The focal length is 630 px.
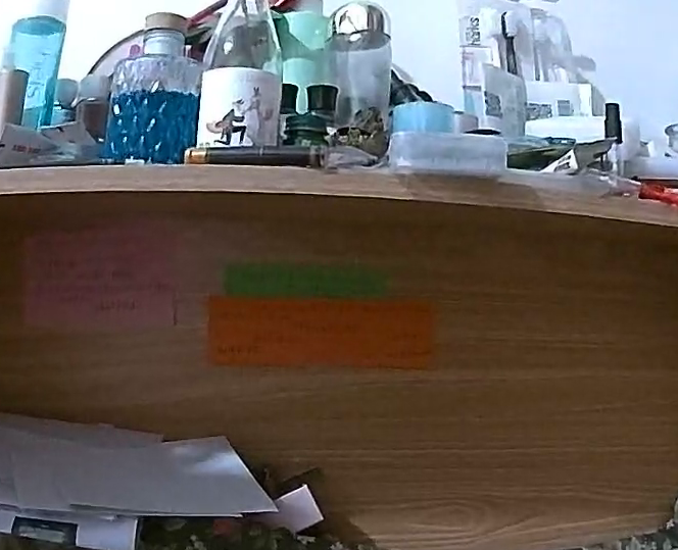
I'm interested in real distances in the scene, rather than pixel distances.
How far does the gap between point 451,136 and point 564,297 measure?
31.5 centimetres

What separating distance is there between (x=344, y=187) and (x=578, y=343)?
1.173 feet

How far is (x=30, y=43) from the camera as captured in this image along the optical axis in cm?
41.7

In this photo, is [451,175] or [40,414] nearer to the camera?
[451,175]

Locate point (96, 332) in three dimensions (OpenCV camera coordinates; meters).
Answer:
(-0.220, 0.045, 0.539)

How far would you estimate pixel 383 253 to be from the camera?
0.57 m

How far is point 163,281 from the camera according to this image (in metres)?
0.55

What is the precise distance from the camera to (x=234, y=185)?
13.27 inches

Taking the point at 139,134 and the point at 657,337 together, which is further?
the point at 657,337

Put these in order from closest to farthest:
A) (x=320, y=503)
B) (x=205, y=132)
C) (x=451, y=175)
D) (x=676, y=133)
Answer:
(x=451, y=175), (x=205, y=132), (x=676, y=133), (x=320, y=503)

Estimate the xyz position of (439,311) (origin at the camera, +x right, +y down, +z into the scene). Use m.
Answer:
(0.093, 0.033, 0.575)

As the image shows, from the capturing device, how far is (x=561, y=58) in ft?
1.79

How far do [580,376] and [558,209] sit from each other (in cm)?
29.3

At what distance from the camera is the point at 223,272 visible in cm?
55.4

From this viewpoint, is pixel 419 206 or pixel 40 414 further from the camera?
pixel 40 414

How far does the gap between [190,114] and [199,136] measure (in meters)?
0.02

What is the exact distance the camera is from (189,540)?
1.369 ft

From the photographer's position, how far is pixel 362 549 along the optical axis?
1.656ft

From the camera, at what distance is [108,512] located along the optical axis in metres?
0.36

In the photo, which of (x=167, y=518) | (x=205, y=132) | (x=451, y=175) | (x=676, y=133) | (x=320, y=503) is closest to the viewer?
(x=451, y=175)

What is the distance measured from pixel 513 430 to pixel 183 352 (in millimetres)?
324

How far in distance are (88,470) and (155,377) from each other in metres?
0.15

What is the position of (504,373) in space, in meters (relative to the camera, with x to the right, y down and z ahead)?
(0.160, 0.092, 0.582)
